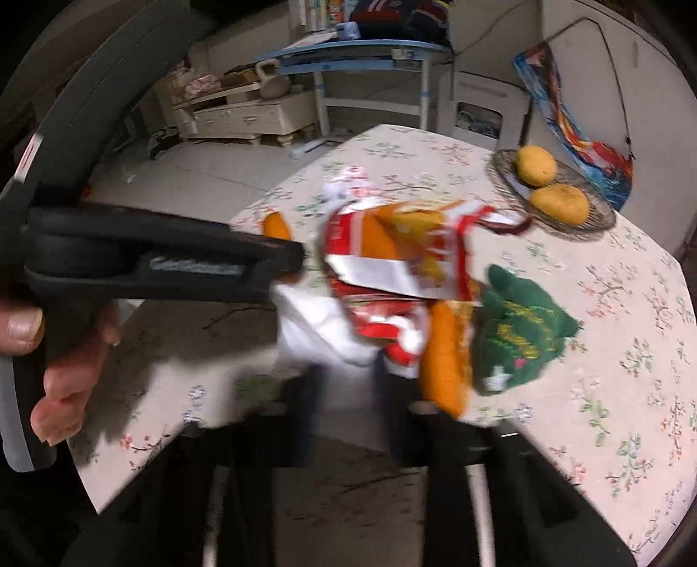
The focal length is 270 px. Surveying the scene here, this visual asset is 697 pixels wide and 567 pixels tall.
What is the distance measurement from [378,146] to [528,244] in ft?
0.63

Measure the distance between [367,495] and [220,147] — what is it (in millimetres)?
2067

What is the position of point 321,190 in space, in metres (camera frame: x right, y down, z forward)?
(-0.023, -0.087, 0.218)

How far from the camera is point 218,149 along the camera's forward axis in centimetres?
155.2

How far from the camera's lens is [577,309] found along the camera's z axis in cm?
13.1

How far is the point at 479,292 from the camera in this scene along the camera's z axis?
0.15 m

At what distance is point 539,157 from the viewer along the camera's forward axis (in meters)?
0.20

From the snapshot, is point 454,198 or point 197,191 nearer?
point 454,198

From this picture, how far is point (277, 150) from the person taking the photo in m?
1.34

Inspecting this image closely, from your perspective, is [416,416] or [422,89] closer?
[416,416]

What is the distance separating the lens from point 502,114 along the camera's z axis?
718 millimetres

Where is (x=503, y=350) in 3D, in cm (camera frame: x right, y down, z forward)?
(6.9, 2.6, 10.3)

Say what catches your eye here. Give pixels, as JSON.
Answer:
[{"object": "floral tablecloth", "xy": [632, 305]}, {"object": "crumpled snack wrapper", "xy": [392, 261]}]

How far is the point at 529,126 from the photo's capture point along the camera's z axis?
2.260 ft

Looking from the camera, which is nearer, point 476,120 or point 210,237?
point 210,237

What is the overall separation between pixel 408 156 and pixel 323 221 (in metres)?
0.14

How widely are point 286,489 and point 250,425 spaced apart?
4.1cm

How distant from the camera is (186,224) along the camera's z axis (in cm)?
6.0
